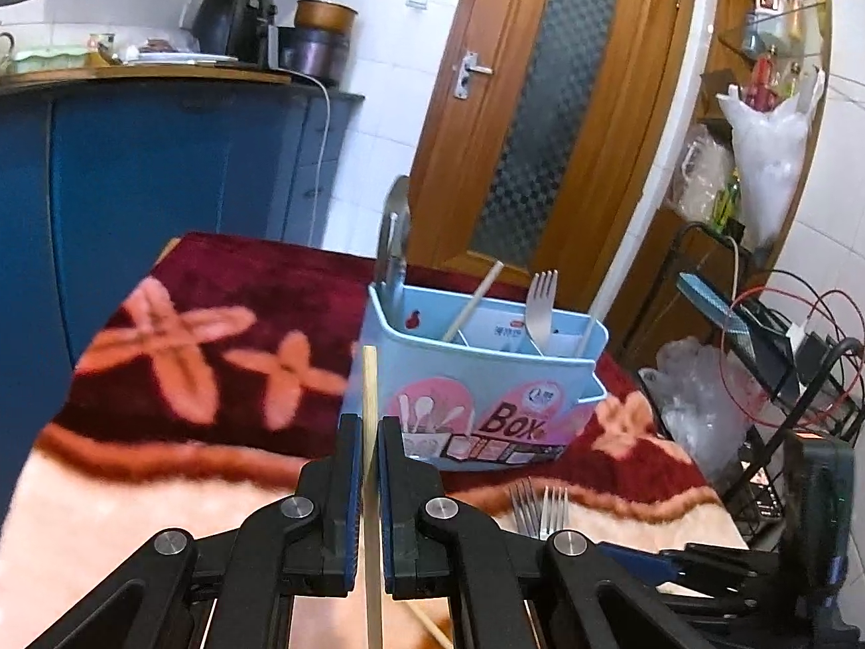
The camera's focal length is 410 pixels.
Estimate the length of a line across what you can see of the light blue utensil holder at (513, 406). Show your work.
True size ~ 12.1 cm
Opposite edges: (467, 469), (493, 299)
Apparent size = sqrt((493 - 467)**2 + (469 - 299)**2) = 172 px
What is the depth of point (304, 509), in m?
0.078
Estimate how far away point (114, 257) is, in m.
0.639
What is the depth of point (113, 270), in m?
0.649
